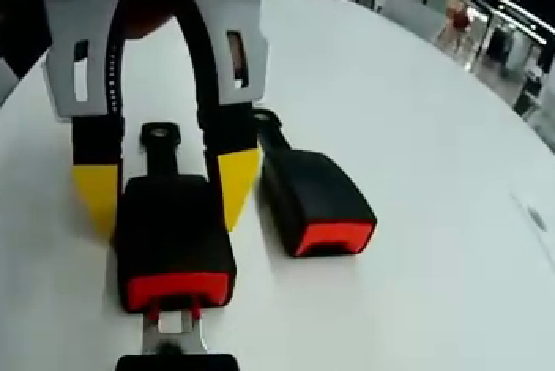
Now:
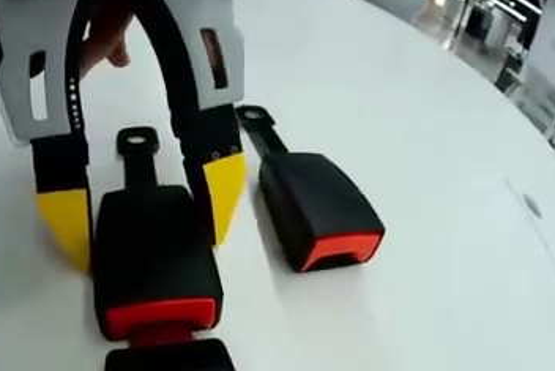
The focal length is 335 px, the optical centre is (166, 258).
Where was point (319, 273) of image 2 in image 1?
[313, 260]
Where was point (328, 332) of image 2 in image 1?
[318, 313]
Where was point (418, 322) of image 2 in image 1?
[408, 314]
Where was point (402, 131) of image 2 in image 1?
[408, 141]
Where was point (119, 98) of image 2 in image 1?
[140, 95]
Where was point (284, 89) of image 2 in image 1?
[300, 93]
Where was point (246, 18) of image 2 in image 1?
[270, 25]
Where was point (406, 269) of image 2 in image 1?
[399, 264]
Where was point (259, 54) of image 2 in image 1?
[276, 63]
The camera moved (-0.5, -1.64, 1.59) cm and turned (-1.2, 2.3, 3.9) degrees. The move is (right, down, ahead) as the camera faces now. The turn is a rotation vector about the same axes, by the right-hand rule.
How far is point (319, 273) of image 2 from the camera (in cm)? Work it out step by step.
Match in image 1: (313, 260)
Lens distortion: too large to triangulate
Depth ≈ 16.8 cm
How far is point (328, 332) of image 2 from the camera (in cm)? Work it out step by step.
Match in image 1: (318, 313)
Lens distortion: too large to triangulate
Depth ≈ 14.9 cm
